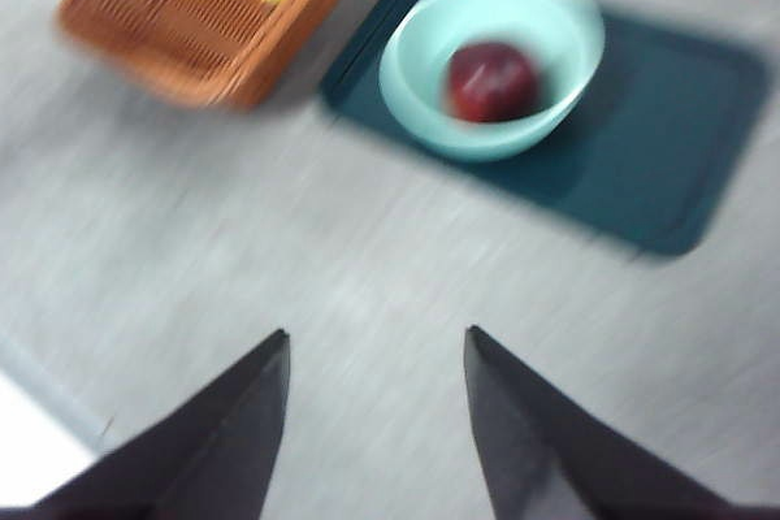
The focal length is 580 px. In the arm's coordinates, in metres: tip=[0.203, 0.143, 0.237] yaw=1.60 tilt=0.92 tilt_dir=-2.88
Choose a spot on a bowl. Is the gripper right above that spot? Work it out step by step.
Bowl: pixel (468, 11)
Spot straight below the gripper: (490, 464)
Error right in the image ≈ 0.015 m (measured parallel to the ground, though from here the point appears left of the landing spot)
Error up in the image ≈ 0.269 m
Image right, in the arm's axes = (cos(yaw), sin(yaw)) = (cos(1.60), sin(1.60)) = (-0.029, 1.000)
Image up, in the arm's axes = (-sin(yaw), cos(yaw)) = (-1.000, -0.029)
Move = error right × image right + error up × image up = 0.015 × (-0.029, 1.000) + 0.269 × (-1.000, -0.029) = (-0.269, 0.007) m
Target = tip + move = (0.203, 0.143) + (-0.269, 0.007) = (-0.066, 0.150) m
Distance to move = √((-0.269)² + 0.007²) = 0.269 m
Lined up (within 0.02 m)? 0.269 ≥ 0.02, so no
